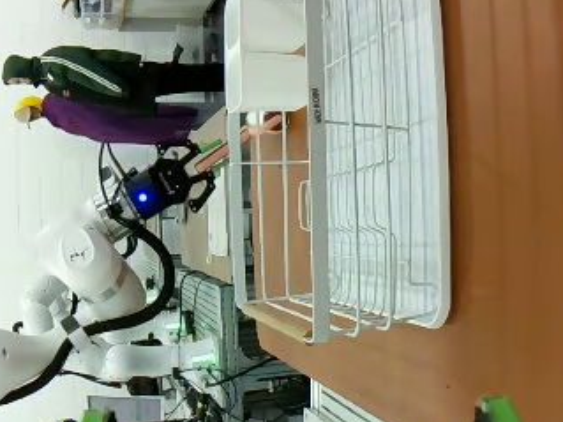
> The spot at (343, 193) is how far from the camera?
Around 0.88 m.
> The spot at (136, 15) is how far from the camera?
Around 4.17 m.
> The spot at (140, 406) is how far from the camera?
Around 3.35 m.
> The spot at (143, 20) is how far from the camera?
Around 4.24 m.
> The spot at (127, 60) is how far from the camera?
Around 3.20 m.
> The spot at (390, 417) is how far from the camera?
Around 0.74 m.
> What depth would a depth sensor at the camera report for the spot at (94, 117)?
3.15 m from the camera.
